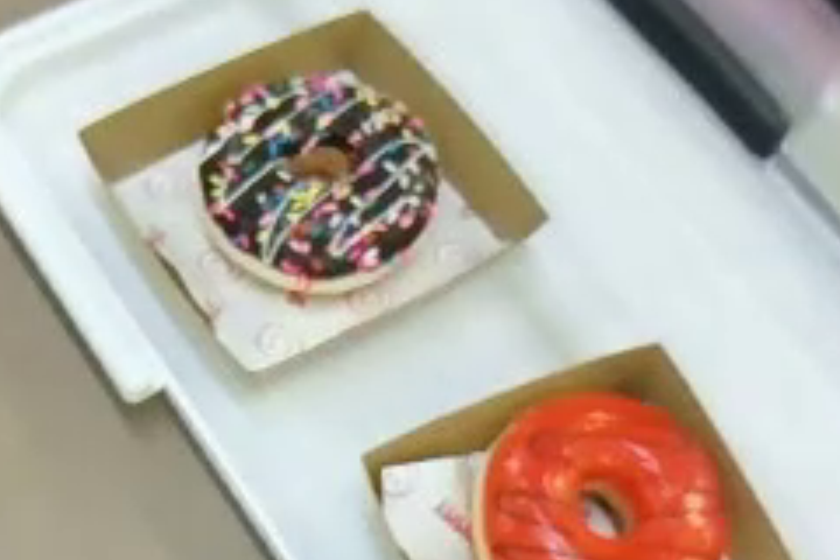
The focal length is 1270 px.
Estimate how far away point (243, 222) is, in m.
0.470
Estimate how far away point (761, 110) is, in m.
0.295
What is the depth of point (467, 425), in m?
0.454
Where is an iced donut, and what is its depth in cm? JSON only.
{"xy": [320, 173], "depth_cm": 49.2}
